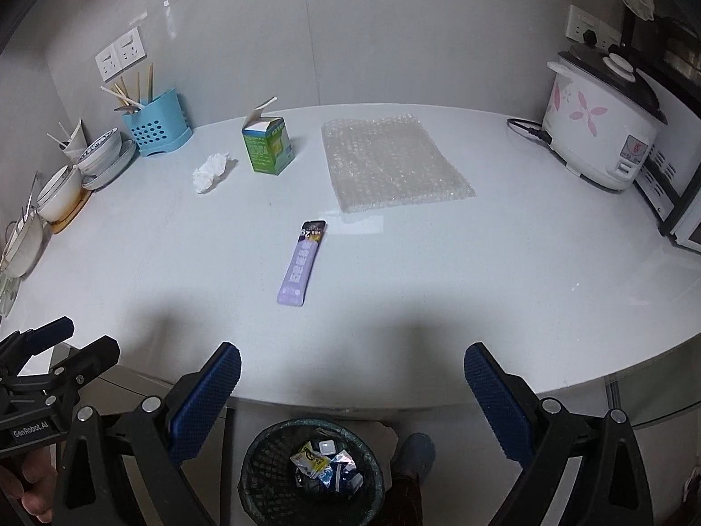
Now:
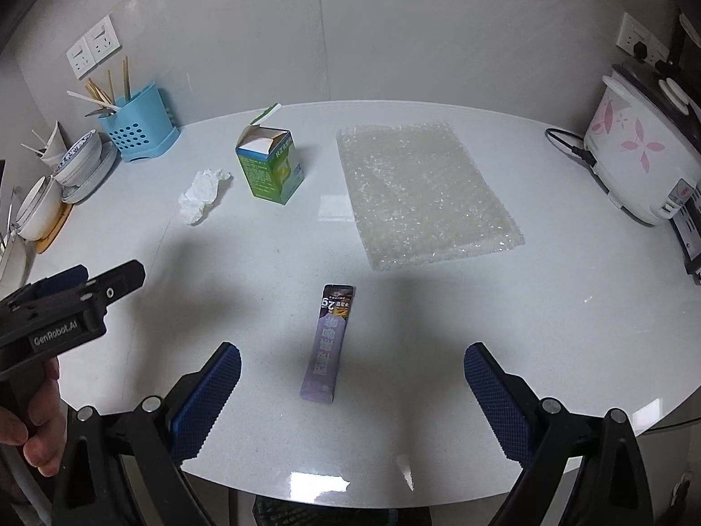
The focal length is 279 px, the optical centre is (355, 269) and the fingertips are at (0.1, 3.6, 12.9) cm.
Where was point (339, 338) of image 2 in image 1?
[312, 255]
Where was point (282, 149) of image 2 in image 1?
[277, 130]
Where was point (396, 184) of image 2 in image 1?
[366, 157]
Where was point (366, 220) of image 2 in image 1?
[339, 180]
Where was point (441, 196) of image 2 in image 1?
[402, 164]
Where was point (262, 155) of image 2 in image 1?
[261, 132]
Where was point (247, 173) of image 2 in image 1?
[250, 150]
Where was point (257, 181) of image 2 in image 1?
[257, 155]
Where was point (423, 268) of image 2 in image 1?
[384, 211]
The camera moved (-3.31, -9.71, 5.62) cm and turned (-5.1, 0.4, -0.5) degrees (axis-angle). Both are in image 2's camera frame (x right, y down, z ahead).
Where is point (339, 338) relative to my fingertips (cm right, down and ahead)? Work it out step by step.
Same point in image 1: (312, 255)
Lens distortion: small
Corrected for the turn = (312, 255) rotated by (5.1, -0.4, 0.5) degrees = (310, 230)
Shift in y = 230 - 338 = -108 px
Pixels from centre = 230 - 269 = -39 px
Depth = (focal length · move down - pixels from centre · move ahead) / shift = (279 · (-9.71) - (-39) · 5.62) / (-108) = (-2709.09 - (-219.18)) / (-108) = -2489.91 / (-108) = 23.1 cm
Right of the camera = (x - centre x) · depth / focal length = (339 - 355) · 23.1 / 279 = -1.3 cm
Down from the camera = (y - centre y) · depth / focal length = (338 - 269) · 23.1 / 279 = 5.7 cm
Offset = (right, down, depth) - fingertips = (-1.3, 5.7, 23.1) - (0.1, 3.6, 12.9) = (-1.4, 2.1, 10.2) cm
Is that point where the fingertips would close? no
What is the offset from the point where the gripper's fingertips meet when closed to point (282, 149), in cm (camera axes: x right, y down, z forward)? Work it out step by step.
Same point in image 1: (277, 130)
Lens distortion: too large to triangulate
Estimated depth ≈ 26.2 cm
Right of the camera ≈ -7.5 cm
Down from the camera ≈ -12.5 cm
Offset = (right, down, depth) - fingertips = (-7.5, -12.5, 26.2) - (0.1, 3.6, 12.9) = (-7.6, -16.1, 13.3) cm
Is that point where the fingertips would close? no
